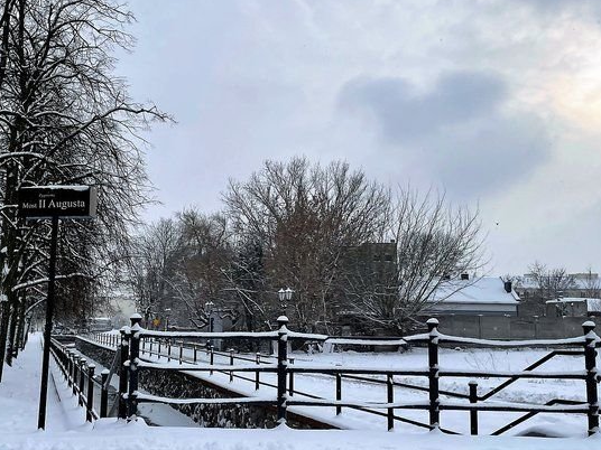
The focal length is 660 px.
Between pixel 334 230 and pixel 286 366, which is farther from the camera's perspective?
pixel 334 230

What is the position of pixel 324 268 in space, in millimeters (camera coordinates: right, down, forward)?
(1668, 3036, 46374)

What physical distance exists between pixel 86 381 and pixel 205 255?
1981 inches

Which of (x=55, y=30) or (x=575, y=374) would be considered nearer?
(x=575, y=374)

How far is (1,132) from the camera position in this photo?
17.2m

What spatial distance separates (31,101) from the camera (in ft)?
55.7

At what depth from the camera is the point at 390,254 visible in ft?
155

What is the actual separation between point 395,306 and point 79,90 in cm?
3168

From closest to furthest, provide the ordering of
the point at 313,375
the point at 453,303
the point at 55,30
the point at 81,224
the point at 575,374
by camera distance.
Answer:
1. the point at 575,374
2. the point at 55,30
3. the point at 81,224
4. the point at 313,375
5. the point at 453,303

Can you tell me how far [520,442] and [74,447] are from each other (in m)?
5.28

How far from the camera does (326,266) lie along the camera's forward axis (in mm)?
46475

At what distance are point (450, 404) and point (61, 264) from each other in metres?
16.4

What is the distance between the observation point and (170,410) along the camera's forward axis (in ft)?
73.6

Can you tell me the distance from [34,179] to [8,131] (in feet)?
5.11

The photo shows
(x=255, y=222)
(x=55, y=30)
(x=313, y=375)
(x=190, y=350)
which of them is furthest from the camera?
(x=255, y=222)

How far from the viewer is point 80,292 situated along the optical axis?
24648 millimetres

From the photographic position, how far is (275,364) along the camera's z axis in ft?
71.7

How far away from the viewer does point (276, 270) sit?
46.9 m

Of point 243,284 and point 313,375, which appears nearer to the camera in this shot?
point 313,375

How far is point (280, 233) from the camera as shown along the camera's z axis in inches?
1870

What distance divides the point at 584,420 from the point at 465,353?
2797 cm

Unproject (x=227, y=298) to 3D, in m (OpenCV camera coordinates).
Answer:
(-6.56, 6.57, 58.79)

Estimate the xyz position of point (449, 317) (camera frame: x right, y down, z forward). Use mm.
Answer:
(11055, 6920, 49714)
